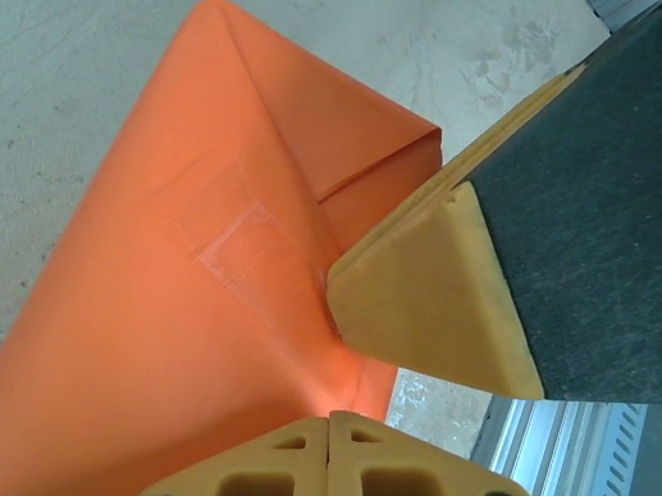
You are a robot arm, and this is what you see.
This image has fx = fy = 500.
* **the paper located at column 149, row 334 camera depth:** 8 cm.
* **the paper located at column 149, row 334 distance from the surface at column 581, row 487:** 36 cm.
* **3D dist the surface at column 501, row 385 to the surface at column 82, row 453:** 7 cm.
